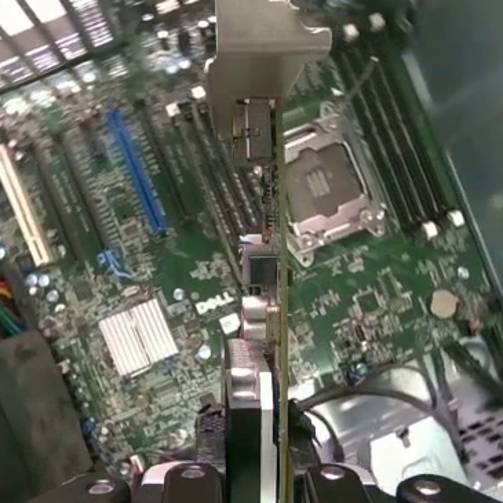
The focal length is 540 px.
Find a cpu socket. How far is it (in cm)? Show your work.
Location: (335, 204)
Edge pixels: (296, 130), (341, 237)
Span in pixels = √((341 - 296)² + (237 - 130)²) = 116 px
Actual span ≈ 8.2 cm
Depth = focal length · actual span / span in pixels = 540 · 8.2 / 116 = 38.2 cm
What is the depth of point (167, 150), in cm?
38.2
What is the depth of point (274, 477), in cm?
13.1
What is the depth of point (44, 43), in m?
0.342
